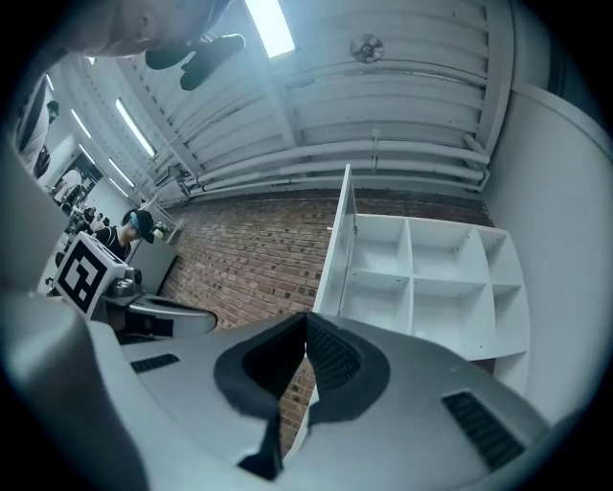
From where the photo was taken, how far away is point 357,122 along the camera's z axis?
106.8 cm

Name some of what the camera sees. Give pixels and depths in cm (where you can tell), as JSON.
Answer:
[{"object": "white cabinet", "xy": [451, 288]}, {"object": "brick wall", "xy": [245, 258], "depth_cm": 120.1}, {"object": "cabinet door", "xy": [337, 251], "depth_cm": 39.2}, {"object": "strip light", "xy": [271, 29]}]

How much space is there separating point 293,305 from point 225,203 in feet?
5.673

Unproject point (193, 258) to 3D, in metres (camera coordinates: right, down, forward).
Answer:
(-1.289, 0.177, 1.421)

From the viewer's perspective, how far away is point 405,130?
97.2cm

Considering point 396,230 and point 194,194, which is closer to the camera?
point 396,230

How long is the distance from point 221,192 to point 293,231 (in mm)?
1737

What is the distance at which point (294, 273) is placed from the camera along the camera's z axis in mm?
1006

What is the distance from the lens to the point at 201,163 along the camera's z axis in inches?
76.67

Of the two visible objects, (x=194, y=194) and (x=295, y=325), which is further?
(x=194, y=194)

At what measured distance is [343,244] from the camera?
1.526 ft

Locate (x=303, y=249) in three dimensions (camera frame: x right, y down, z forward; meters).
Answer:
(-0.020, 0.051, 1.094)

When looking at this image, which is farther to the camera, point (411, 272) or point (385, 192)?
point (385, 192)

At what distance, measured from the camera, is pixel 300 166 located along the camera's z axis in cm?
126.4

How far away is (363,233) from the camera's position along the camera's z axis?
0.853m

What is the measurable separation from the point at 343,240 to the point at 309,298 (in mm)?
564

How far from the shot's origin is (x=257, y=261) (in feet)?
3.778

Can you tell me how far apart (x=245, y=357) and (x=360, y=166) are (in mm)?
1312
